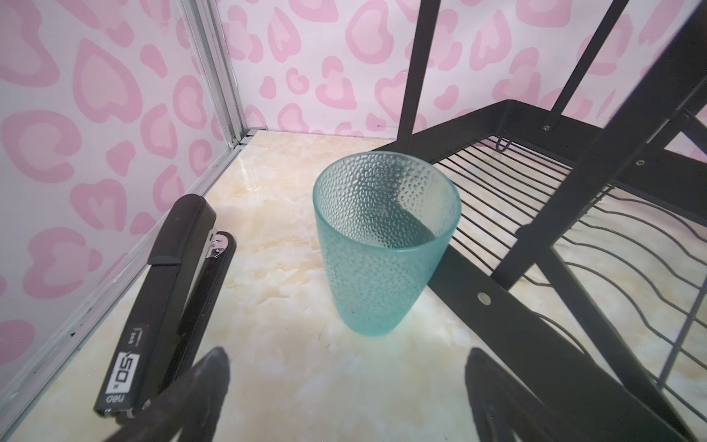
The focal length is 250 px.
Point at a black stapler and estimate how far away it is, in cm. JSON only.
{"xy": [192, 252], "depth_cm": 19.4}
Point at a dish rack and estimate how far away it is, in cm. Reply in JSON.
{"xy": [587, 174], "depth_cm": 9.5}
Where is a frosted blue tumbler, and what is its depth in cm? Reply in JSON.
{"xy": [369, 256], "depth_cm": 11.0}
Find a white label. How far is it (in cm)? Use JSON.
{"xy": [126, 362], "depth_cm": 14.7}
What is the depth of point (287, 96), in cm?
43.3
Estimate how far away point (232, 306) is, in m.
0.213
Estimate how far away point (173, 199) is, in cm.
36.7
